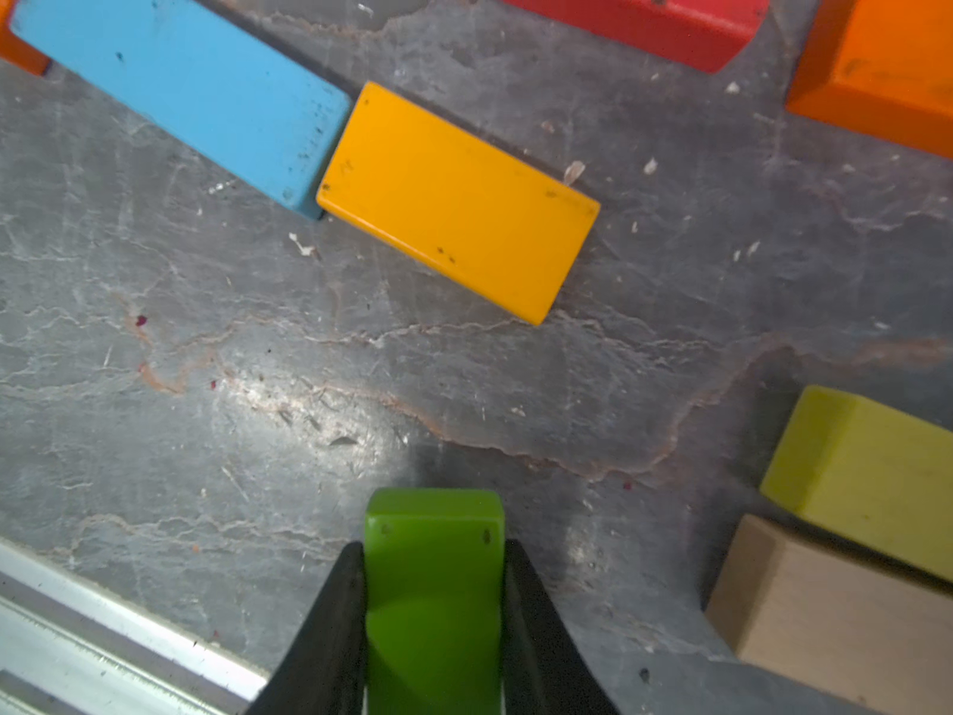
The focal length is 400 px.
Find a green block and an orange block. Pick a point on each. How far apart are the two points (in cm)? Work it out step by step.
Green block: at (436, 532), depth ≈ 8.3 cm
Orange block: at (908, 70), depth ≈ 8.4 cm
Gap across the image ≈ 13.4 cm
Depth gap = 8.4 − 8.3 = 0.1 cm
Distance = √(gap across the image² + depth gap²) = √(13.4² + 0.1²) = 13.4 cm
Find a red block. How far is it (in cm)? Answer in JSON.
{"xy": [698, 33], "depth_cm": 8.9}
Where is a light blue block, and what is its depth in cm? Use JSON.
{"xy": [162, 53], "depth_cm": 9.7}
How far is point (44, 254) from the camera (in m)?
0.120
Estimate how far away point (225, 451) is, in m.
0.119
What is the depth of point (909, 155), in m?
0.097
